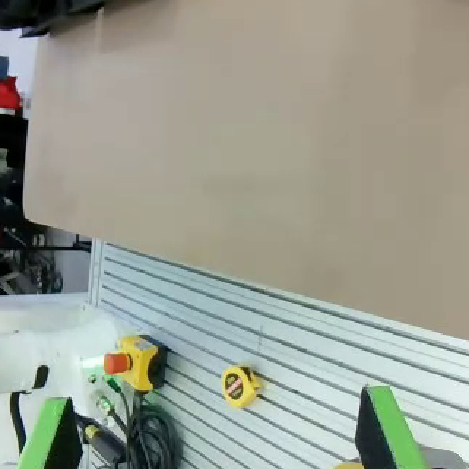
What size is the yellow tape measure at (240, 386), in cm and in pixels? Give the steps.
Actual size ≈ 6.0 cm
Edge pixels: (240, 365), (240, 406)
Size in pixels = 406 − 365 = 41 px
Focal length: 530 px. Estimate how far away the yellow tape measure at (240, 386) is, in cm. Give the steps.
Distance from the camera = focal length × actual size / size in pixels = 530 × 6.0 / 41 = 77.6 cm
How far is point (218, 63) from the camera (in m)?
0.61
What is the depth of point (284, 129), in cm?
53.1
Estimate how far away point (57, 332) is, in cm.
98.3
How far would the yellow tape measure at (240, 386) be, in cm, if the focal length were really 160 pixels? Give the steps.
Distance from the camera = focal length × actual size / size in pixels = 160 × 6.0 / 41 = 23.4 cm
